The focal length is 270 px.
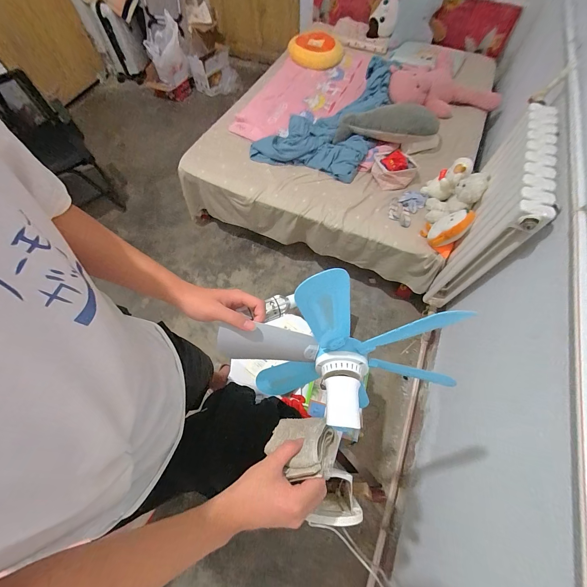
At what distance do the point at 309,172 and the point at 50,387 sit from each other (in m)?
1.389

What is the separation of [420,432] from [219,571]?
99.9cm

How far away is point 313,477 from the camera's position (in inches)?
13.83

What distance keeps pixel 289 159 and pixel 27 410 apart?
4.766ft

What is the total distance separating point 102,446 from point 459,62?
8.155 ft

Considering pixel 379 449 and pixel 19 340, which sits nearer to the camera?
pixel 19 340

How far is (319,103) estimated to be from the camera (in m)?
1.649

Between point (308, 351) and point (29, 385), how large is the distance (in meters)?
0.324

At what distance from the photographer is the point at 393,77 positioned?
150.1 centimetres

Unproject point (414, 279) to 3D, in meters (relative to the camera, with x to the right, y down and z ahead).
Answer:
(0.592, -0.071, 1.316)

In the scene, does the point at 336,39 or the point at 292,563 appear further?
the point at 336,39

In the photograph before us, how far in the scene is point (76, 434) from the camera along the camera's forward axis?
279mm

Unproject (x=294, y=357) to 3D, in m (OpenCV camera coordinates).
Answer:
(0.001, 0.106, 0.442)

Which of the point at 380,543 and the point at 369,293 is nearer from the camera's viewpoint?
the point at 380,543

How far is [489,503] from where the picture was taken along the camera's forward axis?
87.5 cm

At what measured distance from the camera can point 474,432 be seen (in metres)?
1.018

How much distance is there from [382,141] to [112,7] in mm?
2072

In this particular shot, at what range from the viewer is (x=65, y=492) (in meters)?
0.260

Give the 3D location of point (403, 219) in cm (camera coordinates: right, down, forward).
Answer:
(51.0, -34.6, 124.6)

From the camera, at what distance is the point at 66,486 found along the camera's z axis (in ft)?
0.858

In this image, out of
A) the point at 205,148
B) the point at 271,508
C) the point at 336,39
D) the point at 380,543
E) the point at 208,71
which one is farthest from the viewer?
the point at 208,71

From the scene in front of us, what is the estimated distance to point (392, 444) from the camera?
4.124ft

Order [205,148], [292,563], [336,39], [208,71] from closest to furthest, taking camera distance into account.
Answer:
[292,563], [205,148], [336,39], [208,71]
